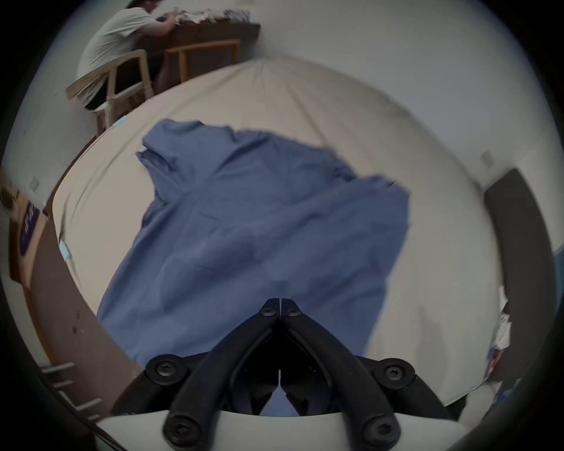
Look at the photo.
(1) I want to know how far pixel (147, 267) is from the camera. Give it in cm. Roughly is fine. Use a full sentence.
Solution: The estimated depth of pixel (147, 267) from the camera is 15 centimetres.
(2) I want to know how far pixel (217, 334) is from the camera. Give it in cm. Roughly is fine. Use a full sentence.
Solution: The estimated depth of pixel (217, 334) from the camera is 14 centimetres.
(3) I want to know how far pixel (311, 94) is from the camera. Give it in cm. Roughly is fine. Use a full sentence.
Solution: The estimated depth of pixel (311, 94) from the camera is 39 centimetres.
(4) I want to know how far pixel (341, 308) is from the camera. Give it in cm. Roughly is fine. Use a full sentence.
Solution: The estimated depth of pixel (341, 308) from the camera is 18 centimetres.
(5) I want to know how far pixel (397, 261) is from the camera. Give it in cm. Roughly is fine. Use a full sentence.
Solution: The estimated depth of pixel (397, 261) from the camera is 22 centimetres.
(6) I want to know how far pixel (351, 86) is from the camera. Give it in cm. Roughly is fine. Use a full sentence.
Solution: The estimated depth of pixel (351, 86) from the camera is 54 centimetres.
